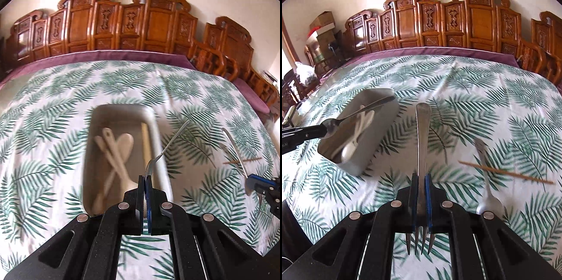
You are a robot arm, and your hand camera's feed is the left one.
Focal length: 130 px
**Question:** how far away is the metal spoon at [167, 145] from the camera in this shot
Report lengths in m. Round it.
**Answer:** 0.27

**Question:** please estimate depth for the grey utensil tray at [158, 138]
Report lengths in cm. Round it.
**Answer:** 22

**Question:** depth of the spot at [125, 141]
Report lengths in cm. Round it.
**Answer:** 25

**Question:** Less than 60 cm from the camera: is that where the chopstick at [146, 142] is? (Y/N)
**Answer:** Y

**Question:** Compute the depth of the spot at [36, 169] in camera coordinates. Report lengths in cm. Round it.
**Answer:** 21

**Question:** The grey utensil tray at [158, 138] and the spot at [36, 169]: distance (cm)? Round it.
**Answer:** 25

